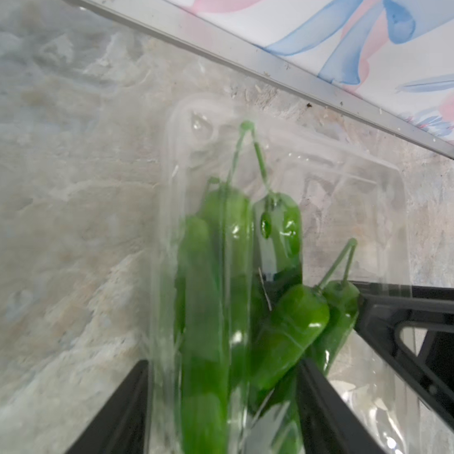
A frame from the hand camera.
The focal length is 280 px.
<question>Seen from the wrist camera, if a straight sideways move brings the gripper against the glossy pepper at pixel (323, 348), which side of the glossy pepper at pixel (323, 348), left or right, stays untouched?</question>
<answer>right</answer>
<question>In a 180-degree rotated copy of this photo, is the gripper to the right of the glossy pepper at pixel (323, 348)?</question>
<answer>yes</answer>
